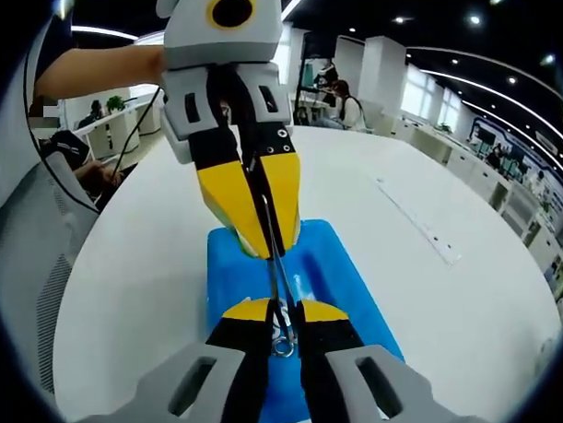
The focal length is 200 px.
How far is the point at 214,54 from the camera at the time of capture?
0.089 meters

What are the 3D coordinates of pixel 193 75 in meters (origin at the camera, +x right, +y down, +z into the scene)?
(-0.056, -0.086, 0.092)

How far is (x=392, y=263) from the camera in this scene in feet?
0.735

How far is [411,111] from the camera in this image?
12.077 feet

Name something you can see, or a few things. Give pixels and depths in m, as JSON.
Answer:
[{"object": "container", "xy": [346, 283], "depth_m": 0.159}]

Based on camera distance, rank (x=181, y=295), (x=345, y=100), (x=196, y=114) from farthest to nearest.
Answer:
(x=345, y=100), (x=181, y=295), (x=196, y=114)

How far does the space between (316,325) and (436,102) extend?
248.96 inches

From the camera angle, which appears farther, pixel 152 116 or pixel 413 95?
pixel 413 95

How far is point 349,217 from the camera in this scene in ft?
0.967

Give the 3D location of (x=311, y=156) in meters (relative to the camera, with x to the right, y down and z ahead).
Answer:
(0.079, -0.144, 0.490)

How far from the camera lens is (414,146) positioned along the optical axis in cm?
233.8

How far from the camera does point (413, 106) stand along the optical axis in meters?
3.600

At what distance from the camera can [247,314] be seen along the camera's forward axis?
8.3 centimetres

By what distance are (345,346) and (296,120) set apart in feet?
7.456

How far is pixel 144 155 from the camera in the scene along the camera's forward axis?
227.5cm

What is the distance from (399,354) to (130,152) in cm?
364.6

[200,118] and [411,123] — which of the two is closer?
[200,118]

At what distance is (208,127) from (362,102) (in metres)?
2.547
